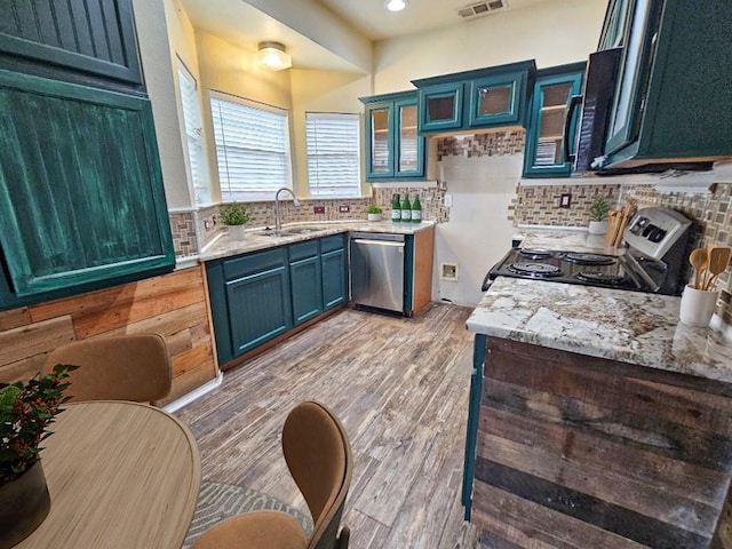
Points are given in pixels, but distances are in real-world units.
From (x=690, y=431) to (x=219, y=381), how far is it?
7.96ft

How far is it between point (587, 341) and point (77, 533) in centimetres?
125

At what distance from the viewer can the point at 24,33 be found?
45.7 inches

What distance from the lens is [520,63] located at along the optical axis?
275 centimetres

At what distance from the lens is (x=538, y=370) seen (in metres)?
1.05

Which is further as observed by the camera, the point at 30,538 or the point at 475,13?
the point at 475,13

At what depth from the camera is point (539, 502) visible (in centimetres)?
112

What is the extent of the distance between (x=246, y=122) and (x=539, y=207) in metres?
2.92

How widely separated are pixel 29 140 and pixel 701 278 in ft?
7.58

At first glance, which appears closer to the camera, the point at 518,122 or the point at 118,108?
the point at 118,108

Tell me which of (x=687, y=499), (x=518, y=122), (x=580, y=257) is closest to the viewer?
(x=687, y=499)

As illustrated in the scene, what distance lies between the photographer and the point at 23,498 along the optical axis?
2.00ft

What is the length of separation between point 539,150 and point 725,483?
8.90 ft

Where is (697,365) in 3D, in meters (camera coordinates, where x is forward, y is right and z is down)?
(0.83, 0.81, 0.22)

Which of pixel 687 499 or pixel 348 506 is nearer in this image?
pixel 687 499

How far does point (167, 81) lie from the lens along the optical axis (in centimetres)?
185

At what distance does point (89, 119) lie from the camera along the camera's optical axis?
137cm

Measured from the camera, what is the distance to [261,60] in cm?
296

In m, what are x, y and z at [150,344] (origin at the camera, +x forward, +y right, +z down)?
(1.30, -0.83, 0.27)

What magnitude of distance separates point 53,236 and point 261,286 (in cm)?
142

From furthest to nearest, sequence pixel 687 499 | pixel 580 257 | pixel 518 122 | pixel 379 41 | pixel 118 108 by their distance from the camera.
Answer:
pixel 379 41
pixel 518 122
pixel 580 257
pixel 118 108
pixel 687 499

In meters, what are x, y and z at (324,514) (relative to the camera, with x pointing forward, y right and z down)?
(0.56, -0.07, 0.39)

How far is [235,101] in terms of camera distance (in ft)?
10.1
